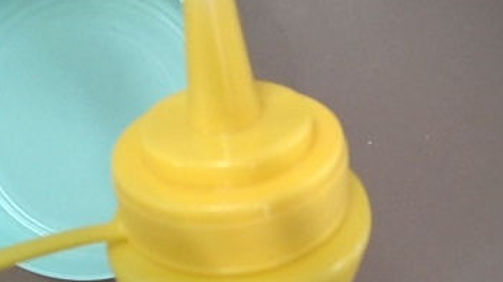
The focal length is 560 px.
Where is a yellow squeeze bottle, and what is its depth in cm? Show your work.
Position in the image: (244, 205)
Edge pixels: (118, 197), (355, 269)
Apparent size = √((355 − 118)² + (269 − 197)²) = 248 px
Actual size ≈ 3.7 cm
Depth = focal length × actual size / apparent size = 560 × 3.7 / 248 = 8.4 cm
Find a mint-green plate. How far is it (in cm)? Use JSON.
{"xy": [64, 45], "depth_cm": 35.8}
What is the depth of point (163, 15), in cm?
34.9
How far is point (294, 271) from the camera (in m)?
0.084
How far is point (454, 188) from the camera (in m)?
0.367
